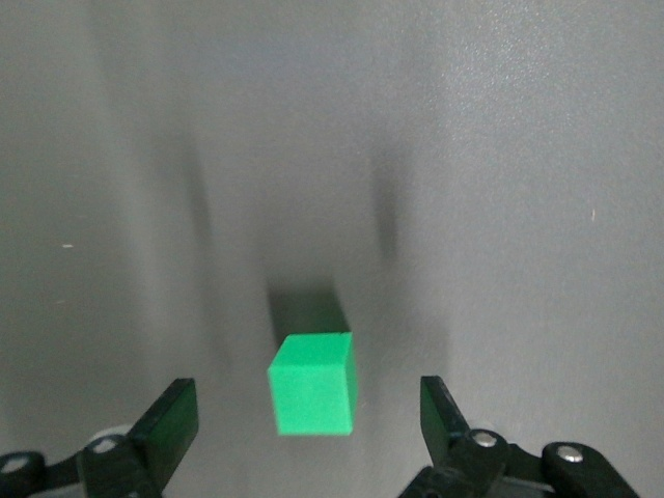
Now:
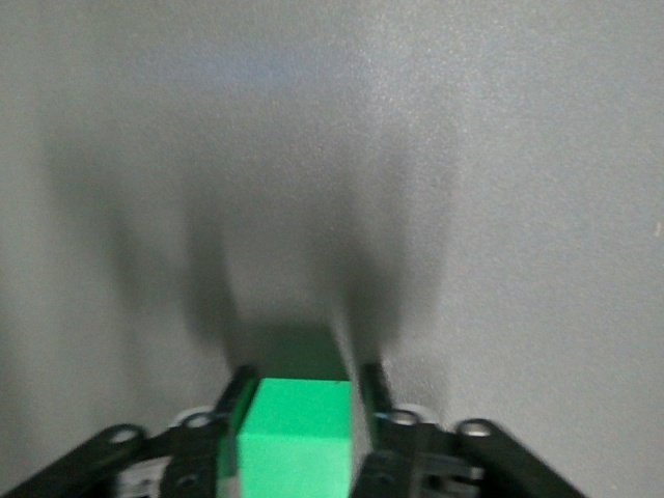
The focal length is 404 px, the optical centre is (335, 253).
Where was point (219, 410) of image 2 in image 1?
on the gripper
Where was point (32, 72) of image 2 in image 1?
[137, 126]
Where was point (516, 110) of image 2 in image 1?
[474, 133]
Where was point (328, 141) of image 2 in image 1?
[338, 162]
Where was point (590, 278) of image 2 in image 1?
[541, 255]
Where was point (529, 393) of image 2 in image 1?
[499, 345]
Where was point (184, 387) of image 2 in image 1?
[242, 343]
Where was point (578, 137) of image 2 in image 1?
[522, 150]
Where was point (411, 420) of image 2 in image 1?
on the gripper
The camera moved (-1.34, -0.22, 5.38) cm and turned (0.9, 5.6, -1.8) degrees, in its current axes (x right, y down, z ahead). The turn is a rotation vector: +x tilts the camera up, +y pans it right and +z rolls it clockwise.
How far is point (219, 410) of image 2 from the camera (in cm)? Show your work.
Same point in image 1: it moves with the camera, so can't triangulate
Estimated depth ~ 12.7 cm
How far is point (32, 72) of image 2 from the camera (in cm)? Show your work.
Same point in image 1: (137, 126)
Lens distortion: small
With the camera's turn undone = (137, 126) rotated by (-0.9, -5.6, 1.8) degrees = (91, 119)
Parallax in x = 91 - 32 = 59 px
Pixels from centre = 91 - 335 = -244 px
Depth = (focal length * move right - pixels from centre * move ahead) / parallax = (404 * (-1.34) - (-244) * 5.38) / 59 = (-541.36 - (-1312.72)) / 59 = 771.36 / 59 = 13.1 cm
